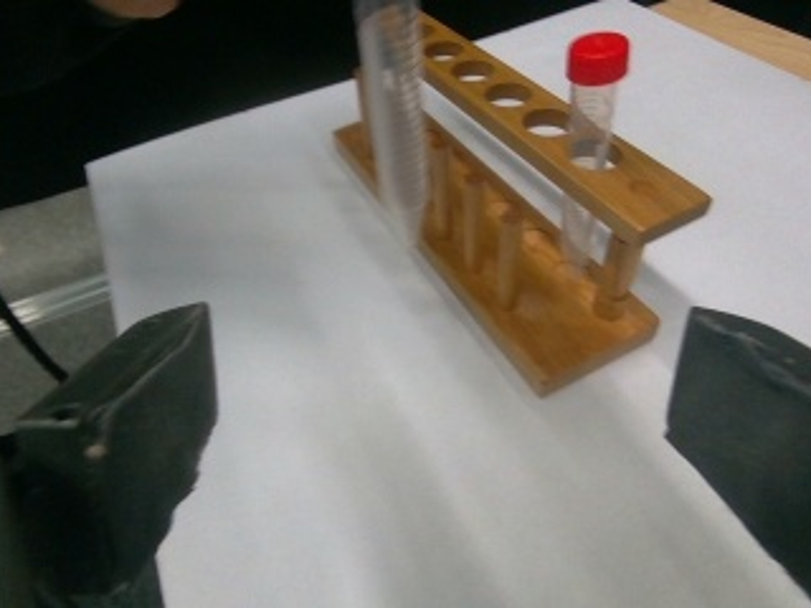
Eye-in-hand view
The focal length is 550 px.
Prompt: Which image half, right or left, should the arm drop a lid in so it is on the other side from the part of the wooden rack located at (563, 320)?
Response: left

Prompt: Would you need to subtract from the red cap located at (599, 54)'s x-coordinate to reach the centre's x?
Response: yes

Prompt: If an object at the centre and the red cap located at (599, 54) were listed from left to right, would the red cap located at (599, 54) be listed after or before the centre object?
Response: after

